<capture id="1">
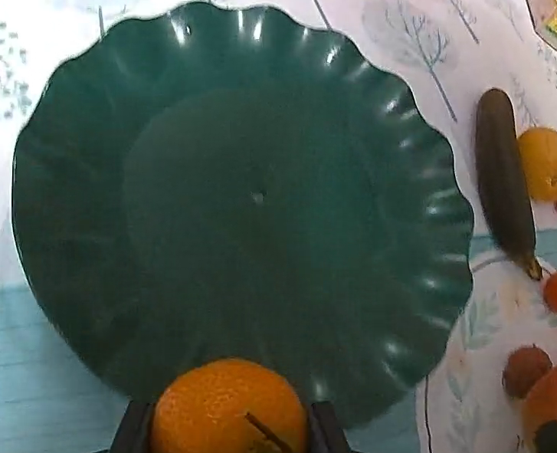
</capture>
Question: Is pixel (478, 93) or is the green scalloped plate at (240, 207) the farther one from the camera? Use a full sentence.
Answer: From the camera's viewpoint, the farther of pixel (478, 93) and the green scalloped plate at (240, 207) is pixel (478, 93).

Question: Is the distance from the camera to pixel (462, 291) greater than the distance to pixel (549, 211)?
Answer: No

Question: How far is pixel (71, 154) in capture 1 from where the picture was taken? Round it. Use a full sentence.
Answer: The z-distance from the camera to pixel (71, 154) in capture 1 is 0.21 m.

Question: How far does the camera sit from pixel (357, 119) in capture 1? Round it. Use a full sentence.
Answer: The camera sees pixel (357, 119) in capture 1 at a depth of 0.28 m.

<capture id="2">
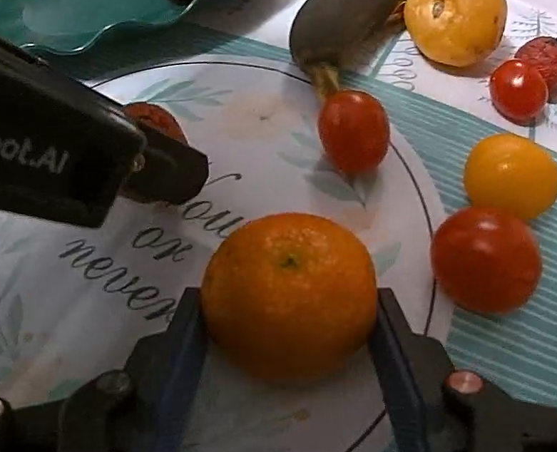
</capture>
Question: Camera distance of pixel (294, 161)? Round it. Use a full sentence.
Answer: The camera sees pixel (294, 161) at a depth of 0.17 m.

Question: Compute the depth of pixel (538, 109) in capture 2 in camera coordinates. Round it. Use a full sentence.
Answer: Pixel (538, 109) in capture 2 sits 0.16 m from the camera.

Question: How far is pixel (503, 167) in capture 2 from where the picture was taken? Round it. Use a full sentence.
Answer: The picture puts pixel (503, 167) in capture 2 at a depth of 0.13 m.

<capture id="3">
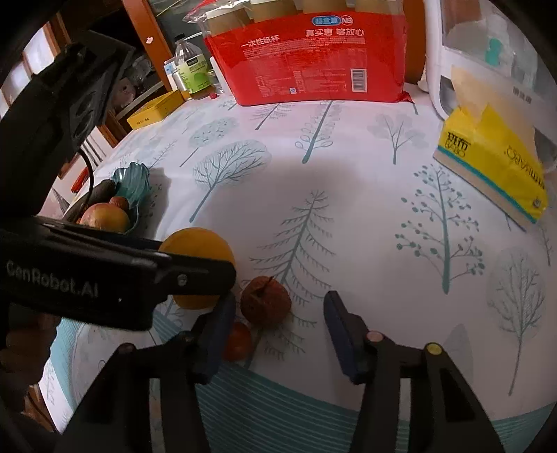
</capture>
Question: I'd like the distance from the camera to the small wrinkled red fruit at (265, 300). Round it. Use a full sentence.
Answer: Seen from the camera, the small wrinkled red fruit at (265, 300) lies at a depth of 0.11 m.

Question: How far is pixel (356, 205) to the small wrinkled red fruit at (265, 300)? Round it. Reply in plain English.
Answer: Straight-line distance, pixel (356, 205) to the small wrinkled red fruit at (265, 300): 0.11 m.

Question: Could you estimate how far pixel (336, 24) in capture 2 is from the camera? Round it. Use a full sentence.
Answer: Pixel (336, 24) in capture 2 appears at a camera distance of 0.18 m.

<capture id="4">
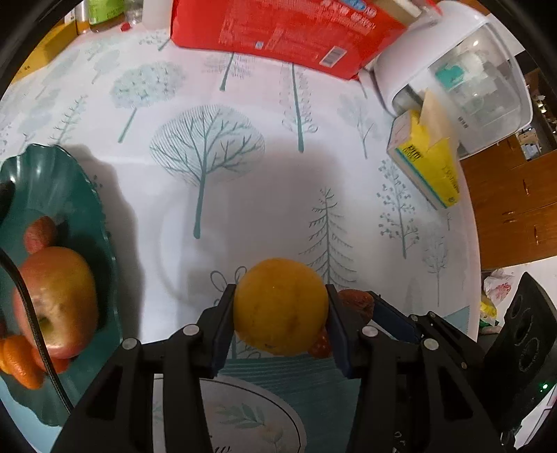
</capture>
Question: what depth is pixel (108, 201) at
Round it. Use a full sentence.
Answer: The distance between the camera and pixel (108, 201) comes out to 0.12 m.

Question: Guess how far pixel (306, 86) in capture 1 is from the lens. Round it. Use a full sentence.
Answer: The range from the camera to pixel (306, 86) in capture 1 is 0.28 m.

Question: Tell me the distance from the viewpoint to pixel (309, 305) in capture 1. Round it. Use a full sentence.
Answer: The estimated depth of pixel (309, 305) in capture 1 from the camera is 0.23 m.

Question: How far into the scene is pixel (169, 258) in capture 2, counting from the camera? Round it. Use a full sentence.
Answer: From where the picture was taken, pixel (169, 258) in capture 2 is about 0.14 m away.

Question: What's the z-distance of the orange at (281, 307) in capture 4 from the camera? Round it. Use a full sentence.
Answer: The distance between the lens and the orange at (281, 307) in capture 4 is 0.09 m.

